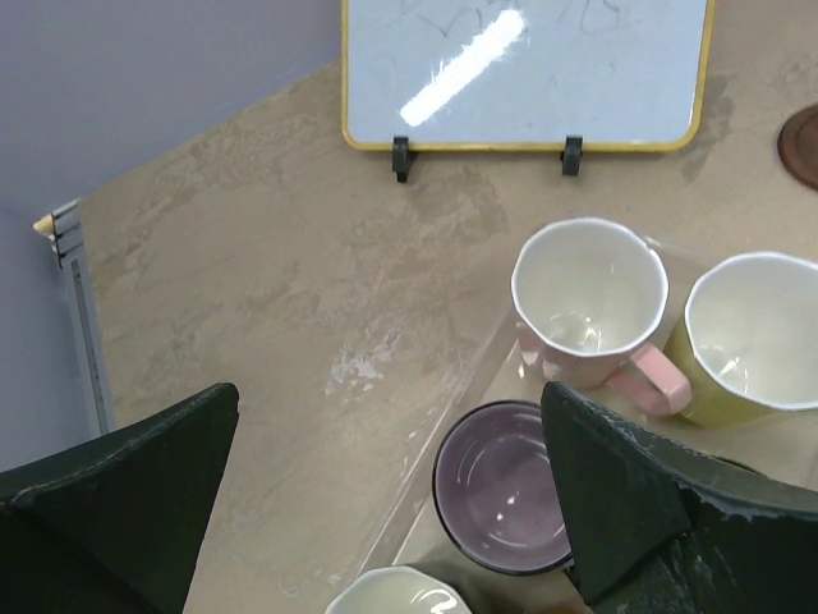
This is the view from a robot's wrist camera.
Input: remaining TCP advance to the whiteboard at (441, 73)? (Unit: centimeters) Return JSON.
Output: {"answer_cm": 35.7}
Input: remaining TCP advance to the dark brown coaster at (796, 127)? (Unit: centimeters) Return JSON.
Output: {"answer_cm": 29.1}
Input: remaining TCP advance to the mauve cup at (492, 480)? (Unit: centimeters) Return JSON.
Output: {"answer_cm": 4.4}
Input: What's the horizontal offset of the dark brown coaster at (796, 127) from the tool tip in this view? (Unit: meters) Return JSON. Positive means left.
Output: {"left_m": -0.316}
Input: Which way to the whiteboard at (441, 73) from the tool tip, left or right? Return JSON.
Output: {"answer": "right"}
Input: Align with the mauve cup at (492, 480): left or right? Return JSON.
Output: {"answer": "right"}
